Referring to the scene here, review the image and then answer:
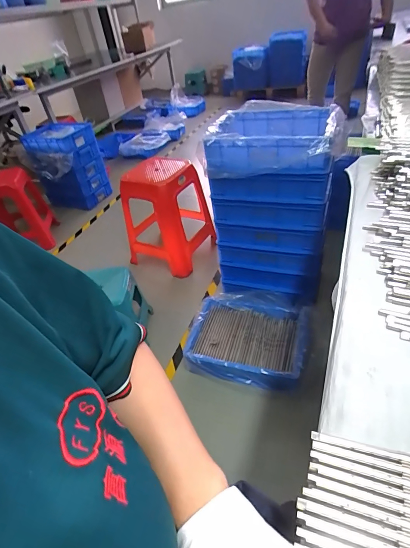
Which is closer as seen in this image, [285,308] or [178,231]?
[285,308]

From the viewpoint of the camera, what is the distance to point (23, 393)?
17.7cm

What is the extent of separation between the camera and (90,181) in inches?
96.04

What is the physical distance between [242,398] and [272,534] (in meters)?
0.960

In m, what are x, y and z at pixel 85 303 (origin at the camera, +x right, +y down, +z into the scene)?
(-0.107, 0.026, 0.295)

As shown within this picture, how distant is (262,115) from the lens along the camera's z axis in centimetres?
131.0

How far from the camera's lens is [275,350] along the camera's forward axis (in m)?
1.197

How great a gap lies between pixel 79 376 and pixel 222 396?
105.7cm

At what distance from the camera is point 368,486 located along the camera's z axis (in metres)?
0.271

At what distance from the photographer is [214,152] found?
112.5 centimetres

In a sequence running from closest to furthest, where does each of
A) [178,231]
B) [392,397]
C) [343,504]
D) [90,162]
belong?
[343,504] < [392,397] < [178,231] < [90,162]

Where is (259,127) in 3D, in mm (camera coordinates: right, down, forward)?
(227, -608, 1371)

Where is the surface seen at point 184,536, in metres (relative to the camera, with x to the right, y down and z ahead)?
(-0.014, 0.187, 0.235)

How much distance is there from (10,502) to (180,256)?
148.9cm

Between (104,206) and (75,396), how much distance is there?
8.080ft

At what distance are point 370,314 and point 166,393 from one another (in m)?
0.272

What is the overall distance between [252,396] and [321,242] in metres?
0.595

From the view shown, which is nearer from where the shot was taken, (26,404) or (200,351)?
(26,404)

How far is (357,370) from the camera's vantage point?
0.358 metres

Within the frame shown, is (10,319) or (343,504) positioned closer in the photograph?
(10,319)

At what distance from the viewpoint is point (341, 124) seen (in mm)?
1041

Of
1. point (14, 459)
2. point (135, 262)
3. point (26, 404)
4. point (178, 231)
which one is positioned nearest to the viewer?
point (14, 459)

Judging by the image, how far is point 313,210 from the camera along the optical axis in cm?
111.3
